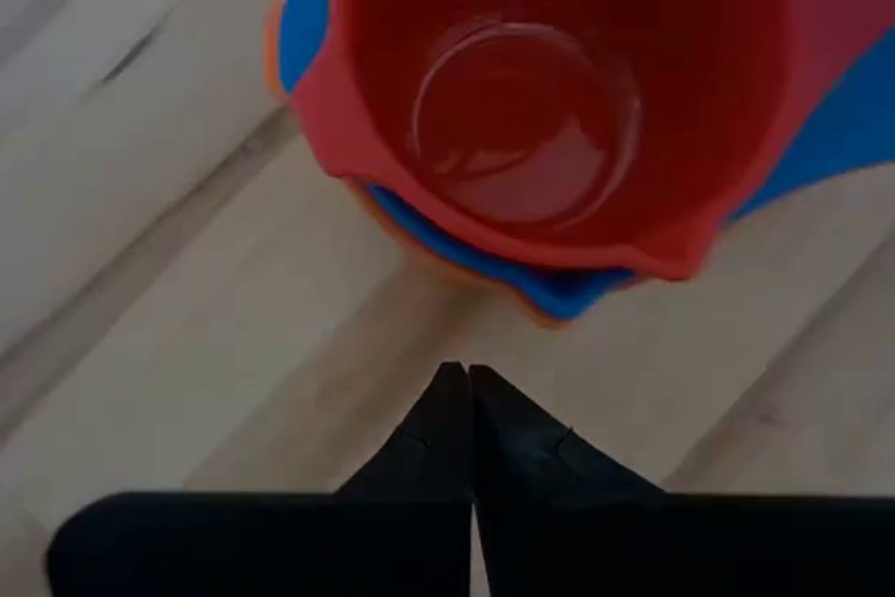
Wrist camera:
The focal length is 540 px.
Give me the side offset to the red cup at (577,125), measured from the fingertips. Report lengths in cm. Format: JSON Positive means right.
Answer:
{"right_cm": 2.9}
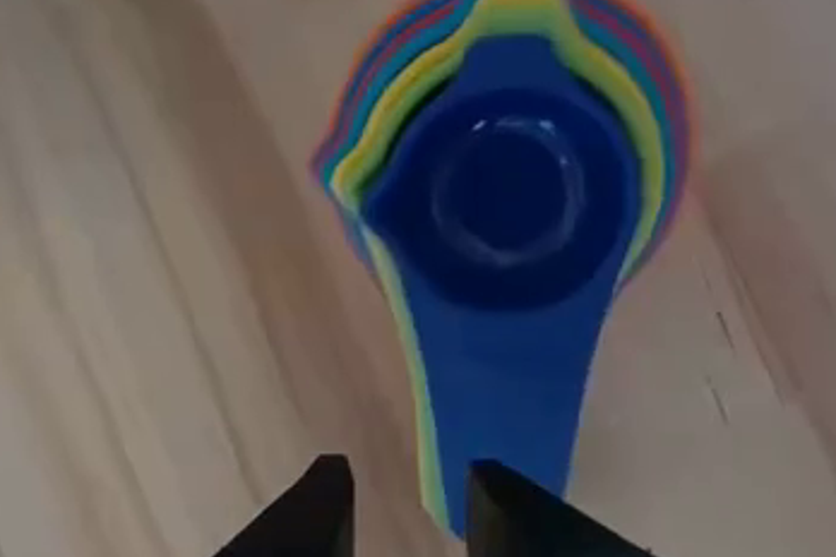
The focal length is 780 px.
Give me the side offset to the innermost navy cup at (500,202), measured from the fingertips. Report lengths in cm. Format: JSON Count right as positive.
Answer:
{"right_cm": 2.1}
